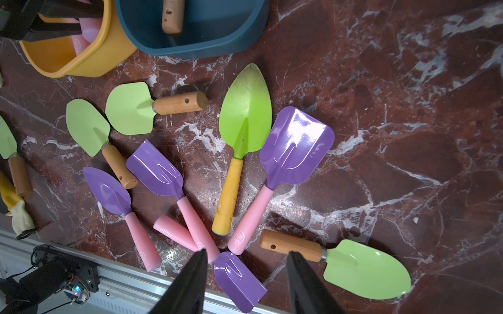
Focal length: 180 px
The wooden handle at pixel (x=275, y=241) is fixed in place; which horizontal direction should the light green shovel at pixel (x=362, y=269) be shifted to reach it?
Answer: left
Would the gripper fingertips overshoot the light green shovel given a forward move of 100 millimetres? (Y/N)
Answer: Y
